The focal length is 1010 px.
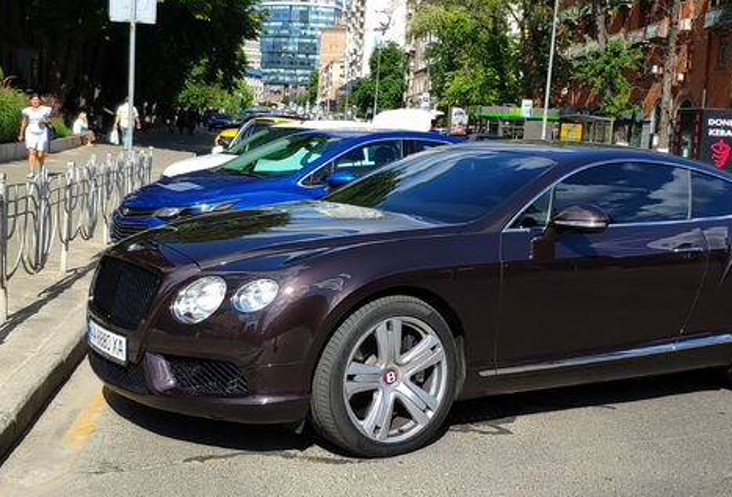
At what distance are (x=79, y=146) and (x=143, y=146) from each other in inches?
247

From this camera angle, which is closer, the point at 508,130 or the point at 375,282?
the point at 375,282

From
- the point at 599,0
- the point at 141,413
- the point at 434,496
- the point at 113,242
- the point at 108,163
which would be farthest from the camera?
the point at 599,0

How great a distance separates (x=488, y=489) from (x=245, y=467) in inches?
42.6

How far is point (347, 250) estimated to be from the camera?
15.0 ft

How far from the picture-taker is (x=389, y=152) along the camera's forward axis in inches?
393

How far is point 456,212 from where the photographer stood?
517 centimetres

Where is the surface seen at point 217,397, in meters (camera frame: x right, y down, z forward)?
(-0.66, 0.66, 4.47)

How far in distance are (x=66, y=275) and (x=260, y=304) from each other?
17.6ft

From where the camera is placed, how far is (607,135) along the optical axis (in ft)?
153

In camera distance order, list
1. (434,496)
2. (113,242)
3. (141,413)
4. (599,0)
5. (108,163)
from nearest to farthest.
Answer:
(434,496), (141,413), (113,242), (108,163), (599,0)

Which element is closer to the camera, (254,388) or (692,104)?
(254,388)

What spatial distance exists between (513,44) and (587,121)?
7.97 meters

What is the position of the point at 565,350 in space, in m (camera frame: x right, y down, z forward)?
(1.03, 0.53, 5.20)

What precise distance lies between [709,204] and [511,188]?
139cm

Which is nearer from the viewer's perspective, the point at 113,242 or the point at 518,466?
the point at 518,466

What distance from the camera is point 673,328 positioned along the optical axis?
5.58 m

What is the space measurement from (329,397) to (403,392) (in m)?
0.40

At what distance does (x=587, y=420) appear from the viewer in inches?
216

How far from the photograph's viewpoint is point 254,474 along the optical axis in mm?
4459

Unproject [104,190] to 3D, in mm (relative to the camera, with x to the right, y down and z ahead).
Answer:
(-3151, -699, 12219)

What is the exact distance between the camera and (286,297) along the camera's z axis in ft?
14.4

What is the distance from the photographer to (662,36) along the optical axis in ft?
168
